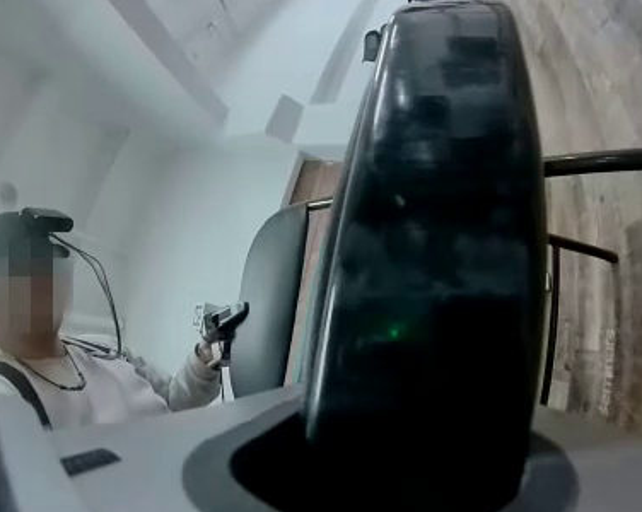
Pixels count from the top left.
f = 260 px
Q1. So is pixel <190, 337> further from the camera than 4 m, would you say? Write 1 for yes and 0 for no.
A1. 0

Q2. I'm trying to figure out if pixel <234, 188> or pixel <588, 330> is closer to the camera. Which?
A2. Pixel <588, 330> is in front.

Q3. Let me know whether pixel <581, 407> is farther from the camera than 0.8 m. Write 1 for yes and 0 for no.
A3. 0

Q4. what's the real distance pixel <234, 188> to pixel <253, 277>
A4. About 1.66 m, straight-line.

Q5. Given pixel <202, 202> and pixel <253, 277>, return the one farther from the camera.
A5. Farther: pixel <202, 202>

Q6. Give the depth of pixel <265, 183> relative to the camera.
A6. Its depth is about 1.95 m.

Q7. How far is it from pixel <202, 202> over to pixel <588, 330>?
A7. My estimate is 2.47 m.

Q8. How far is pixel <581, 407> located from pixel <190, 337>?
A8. 2.12 m

